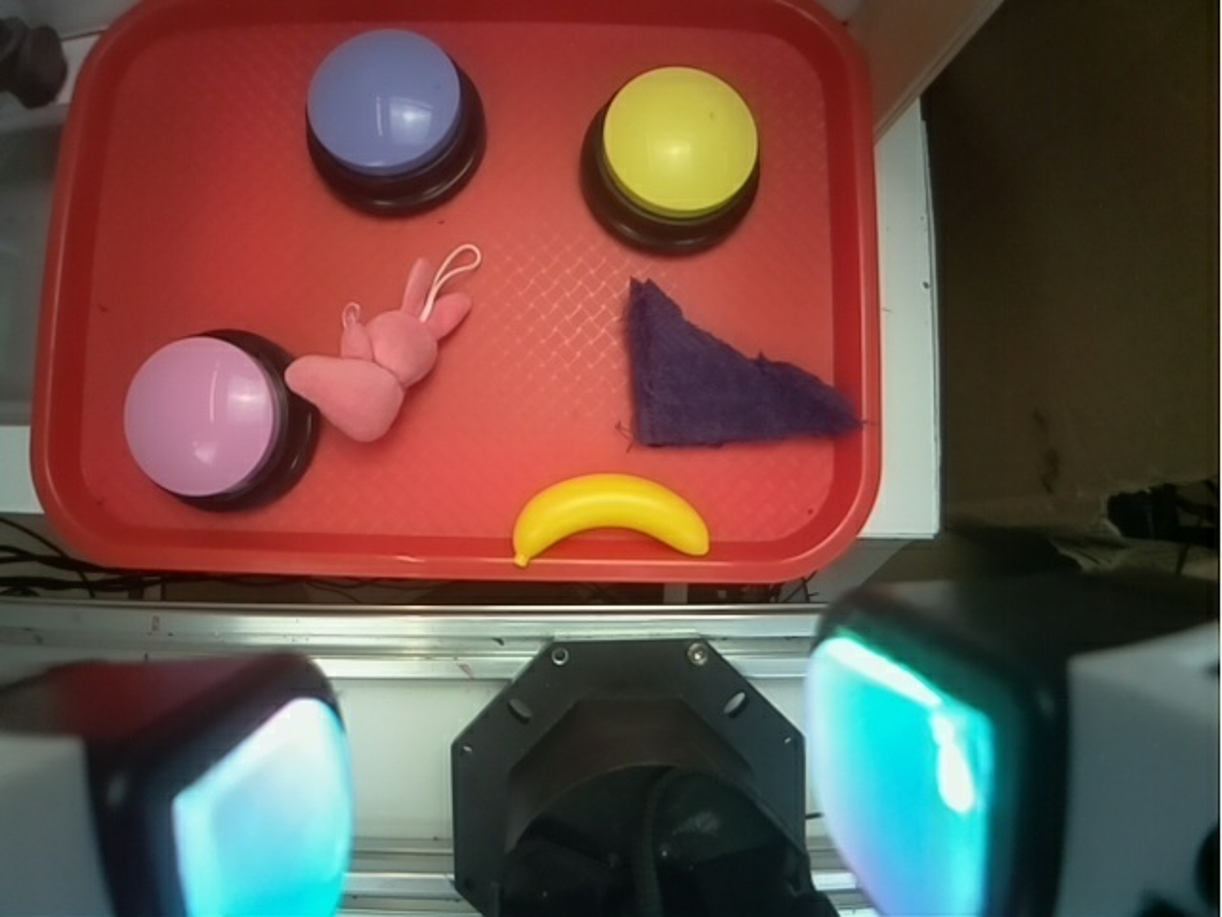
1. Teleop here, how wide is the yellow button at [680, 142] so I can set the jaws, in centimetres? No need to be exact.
Measured across, the yellow button at [680, 142] comes to 7 centimetres.
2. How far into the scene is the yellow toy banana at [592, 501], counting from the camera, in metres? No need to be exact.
The yellow toy banana at [592, 501] is at a depth of 0.29 metres.
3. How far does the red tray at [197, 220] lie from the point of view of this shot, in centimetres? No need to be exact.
From the lens, the red tray at [197, 220] is about 30 centimetres away.
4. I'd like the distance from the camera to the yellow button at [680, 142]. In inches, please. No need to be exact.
In camera coordinates, the yellow button at [680, 142] has a depth of 11 inches.
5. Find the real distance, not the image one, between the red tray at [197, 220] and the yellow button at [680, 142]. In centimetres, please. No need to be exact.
The Euclidean distance from the red tray at [197, 220] to the yellow button at [680, 142] measures 24 centimetres.
